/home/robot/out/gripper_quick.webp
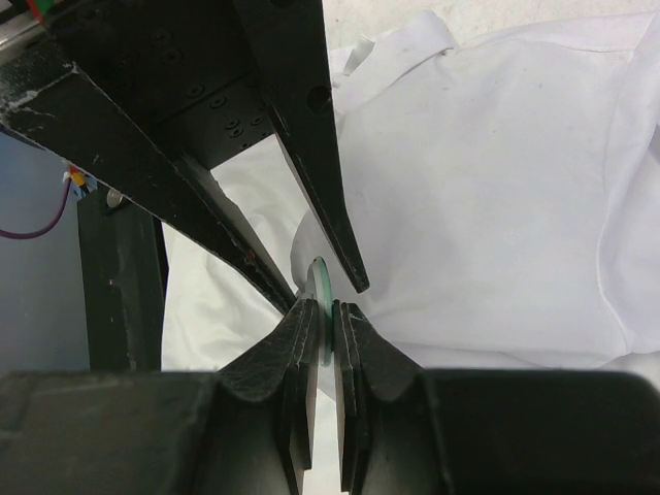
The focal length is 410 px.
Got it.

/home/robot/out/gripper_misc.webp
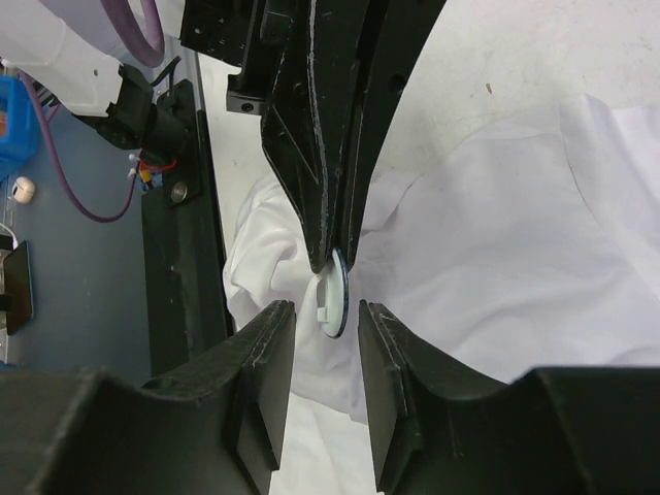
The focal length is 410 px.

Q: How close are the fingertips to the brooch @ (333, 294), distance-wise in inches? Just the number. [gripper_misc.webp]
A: 0.9
